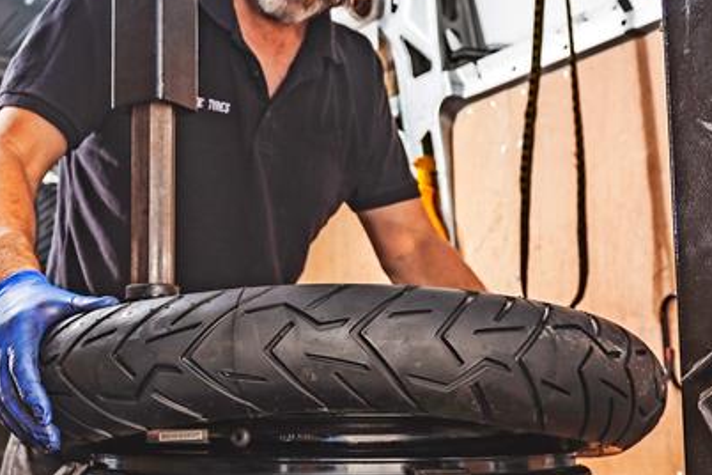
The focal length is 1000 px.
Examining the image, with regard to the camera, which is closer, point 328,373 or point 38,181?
point 328,373

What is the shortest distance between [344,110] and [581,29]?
645mm

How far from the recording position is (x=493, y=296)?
746mm

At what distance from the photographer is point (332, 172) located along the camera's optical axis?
163 cm

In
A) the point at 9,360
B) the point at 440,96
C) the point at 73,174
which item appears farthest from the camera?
the point at 440,96

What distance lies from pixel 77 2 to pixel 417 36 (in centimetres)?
131

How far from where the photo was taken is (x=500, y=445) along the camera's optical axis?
0.84 metres

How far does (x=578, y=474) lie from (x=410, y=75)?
5.83 ft

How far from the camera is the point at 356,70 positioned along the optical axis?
5.69 ft

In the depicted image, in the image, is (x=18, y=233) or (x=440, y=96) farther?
(x=440, y=96)

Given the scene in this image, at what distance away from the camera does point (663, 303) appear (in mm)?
1833

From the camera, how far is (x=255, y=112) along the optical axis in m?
1.51

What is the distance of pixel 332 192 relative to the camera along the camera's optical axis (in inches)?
64.4

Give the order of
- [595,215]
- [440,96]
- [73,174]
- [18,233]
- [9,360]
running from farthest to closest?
[440,96], [595,215], [73,174], [18,233], [9,360]

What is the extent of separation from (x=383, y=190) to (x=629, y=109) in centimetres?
54

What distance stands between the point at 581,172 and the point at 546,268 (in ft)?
1.10

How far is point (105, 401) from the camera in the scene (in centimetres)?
71

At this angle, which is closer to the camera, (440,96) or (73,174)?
(73,174)

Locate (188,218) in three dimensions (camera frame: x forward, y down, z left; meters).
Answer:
(1.41, -0.03, 0.24)

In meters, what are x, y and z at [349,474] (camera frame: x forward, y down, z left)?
(0.75, 0.18, 0.01)

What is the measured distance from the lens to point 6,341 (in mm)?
817

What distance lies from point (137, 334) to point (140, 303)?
36 millimetres

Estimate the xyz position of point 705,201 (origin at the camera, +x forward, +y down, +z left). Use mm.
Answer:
(685, -23, -229)
